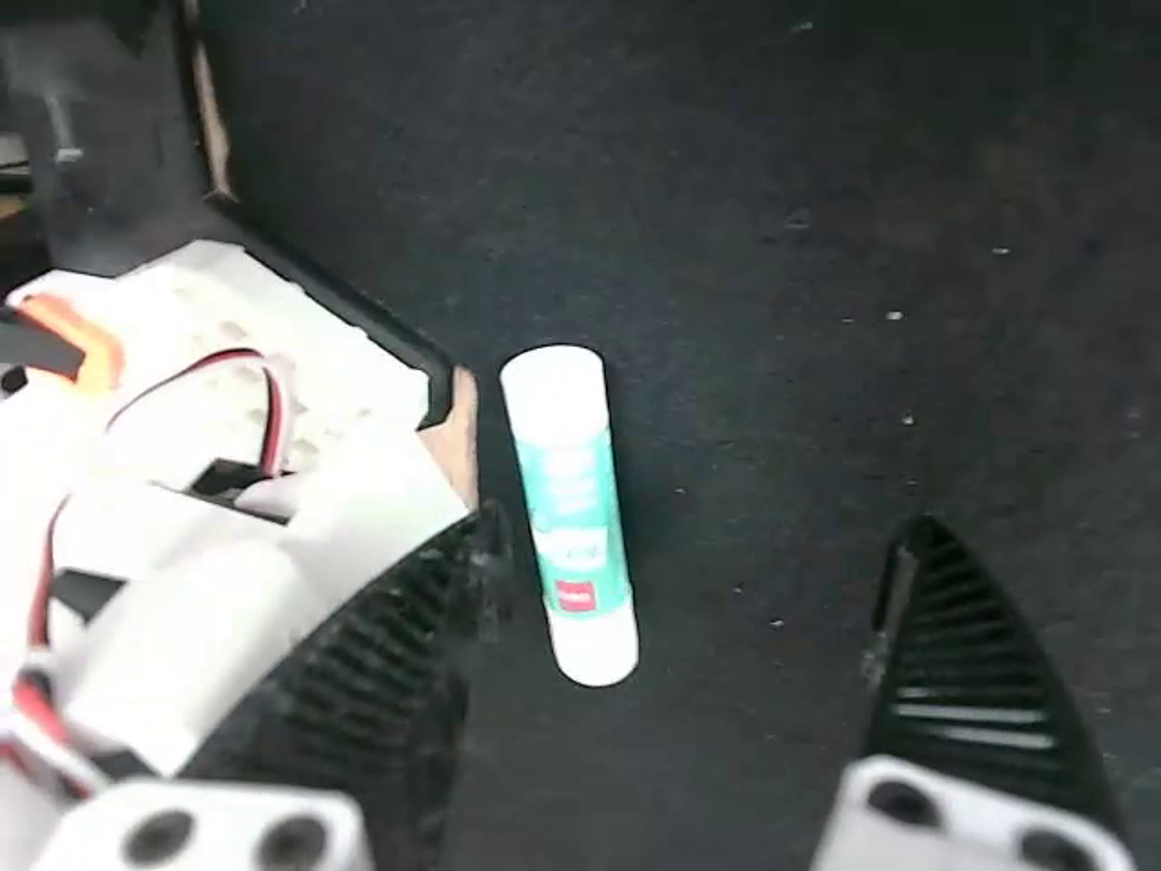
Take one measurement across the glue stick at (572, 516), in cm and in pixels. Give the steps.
Actual size ~ 2.0 cm
Edges: (530, 525), (619, 508)
Size in the image = sqrt((619 - 530)**2 + (525 - 508)**2) = 91 px
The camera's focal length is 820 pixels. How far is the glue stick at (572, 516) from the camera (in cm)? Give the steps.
Depth = focal length * actual size / size in the image = 820 * 2.0 / 91 = 18.0 cm
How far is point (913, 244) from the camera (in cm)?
15.4
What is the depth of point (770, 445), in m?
0.180
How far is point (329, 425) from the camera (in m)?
0.171
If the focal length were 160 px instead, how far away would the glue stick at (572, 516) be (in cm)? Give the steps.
Depth = focal length * actual size / size in the image = 160 * 2.0 / 91 = 3.5 cm
